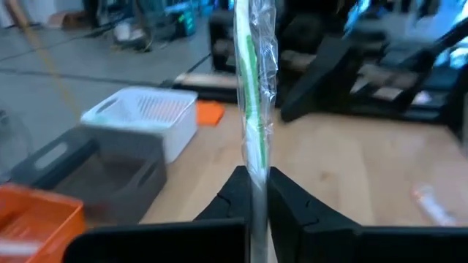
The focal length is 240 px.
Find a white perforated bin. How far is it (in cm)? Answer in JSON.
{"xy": [153, 110], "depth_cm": 56.4}
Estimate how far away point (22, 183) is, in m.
0.358
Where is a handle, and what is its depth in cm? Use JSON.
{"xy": [41, 176], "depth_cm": 39.0}
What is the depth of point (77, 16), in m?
5.106
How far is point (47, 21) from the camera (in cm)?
513.4
